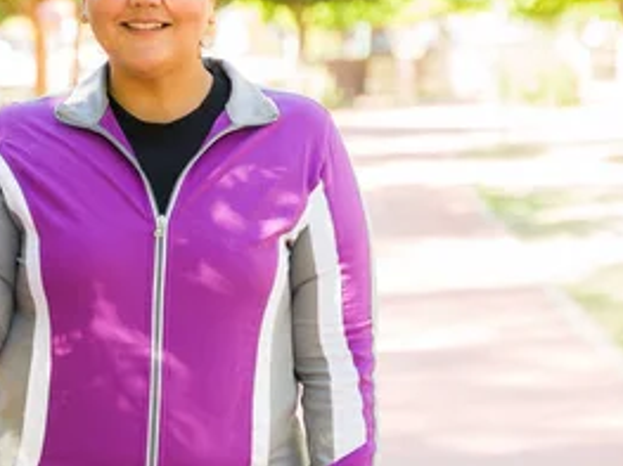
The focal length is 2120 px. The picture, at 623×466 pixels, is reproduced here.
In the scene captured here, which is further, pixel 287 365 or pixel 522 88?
pixel 522 88

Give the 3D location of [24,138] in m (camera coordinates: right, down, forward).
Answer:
(-0.39, -0.13, 2.85)

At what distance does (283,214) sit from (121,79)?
29 cm

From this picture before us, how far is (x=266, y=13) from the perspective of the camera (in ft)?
194

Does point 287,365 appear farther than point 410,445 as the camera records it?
No

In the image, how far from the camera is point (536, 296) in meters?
14.5

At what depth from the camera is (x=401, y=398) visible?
10.2m

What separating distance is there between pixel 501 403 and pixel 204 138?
7380 millimetres

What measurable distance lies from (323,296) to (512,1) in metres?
47.4

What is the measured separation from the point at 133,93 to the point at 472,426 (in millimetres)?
6747

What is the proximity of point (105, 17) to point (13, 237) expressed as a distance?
32 cm

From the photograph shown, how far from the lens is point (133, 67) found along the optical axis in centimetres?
283

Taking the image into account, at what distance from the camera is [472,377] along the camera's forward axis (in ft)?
35.7

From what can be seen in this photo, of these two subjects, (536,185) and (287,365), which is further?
(536,185)

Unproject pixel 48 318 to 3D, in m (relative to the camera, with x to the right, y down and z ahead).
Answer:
(-0.35, 0.11, 2.79)

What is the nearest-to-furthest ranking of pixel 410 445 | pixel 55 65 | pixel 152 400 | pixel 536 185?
pixel 152 400
pixel 410 445
pixel 536 185
pixel 55 65

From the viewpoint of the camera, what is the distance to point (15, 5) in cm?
4624

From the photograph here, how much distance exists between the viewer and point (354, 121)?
48.3 metres

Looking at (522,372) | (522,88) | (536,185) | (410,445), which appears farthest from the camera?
(522,88)

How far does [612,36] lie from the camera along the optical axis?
76.1 m

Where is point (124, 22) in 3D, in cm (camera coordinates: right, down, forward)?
(-25, -28, 283)

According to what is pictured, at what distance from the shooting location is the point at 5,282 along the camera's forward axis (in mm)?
2860

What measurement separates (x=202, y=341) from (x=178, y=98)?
35 centimetres
